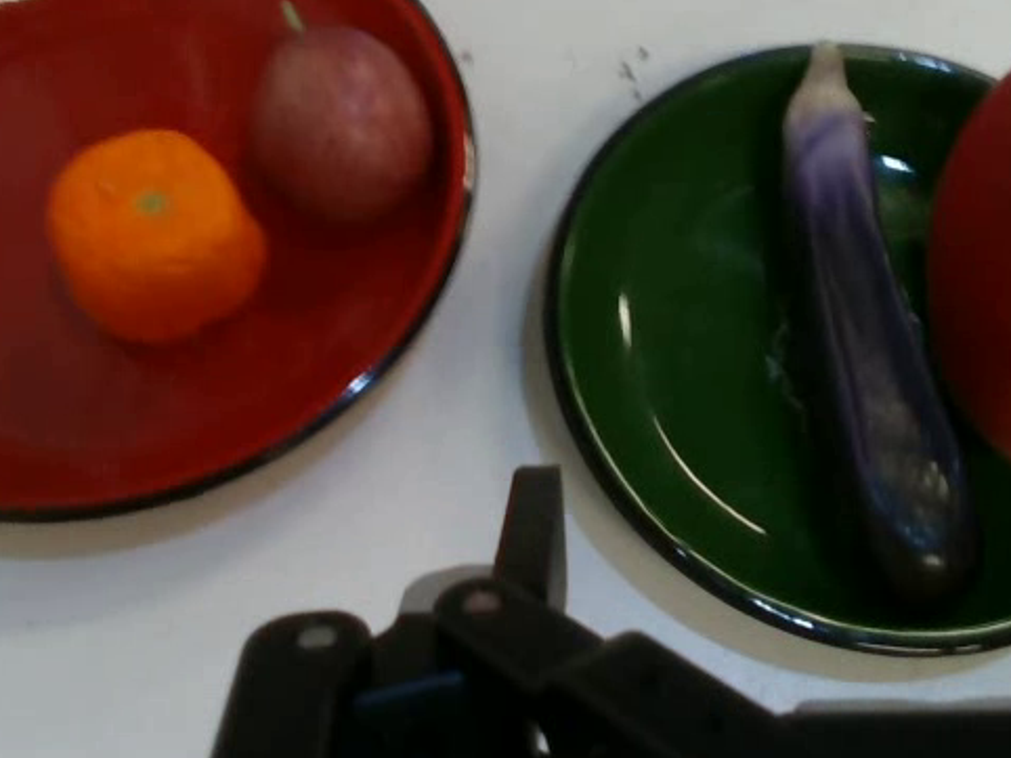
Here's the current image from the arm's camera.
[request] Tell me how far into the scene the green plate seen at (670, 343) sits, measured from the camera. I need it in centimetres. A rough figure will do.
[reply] 45 cm
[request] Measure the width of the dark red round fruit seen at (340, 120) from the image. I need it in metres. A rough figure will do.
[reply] 0.06 m
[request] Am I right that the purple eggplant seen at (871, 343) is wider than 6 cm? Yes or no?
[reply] no
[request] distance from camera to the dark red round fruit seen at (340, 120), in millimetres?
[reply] 415 mm
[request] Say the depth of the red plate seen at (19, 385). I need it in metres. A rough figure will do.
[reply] 0.42 m
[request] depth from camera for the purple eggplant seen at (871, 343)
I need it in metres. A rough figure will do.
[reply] 0.42 m
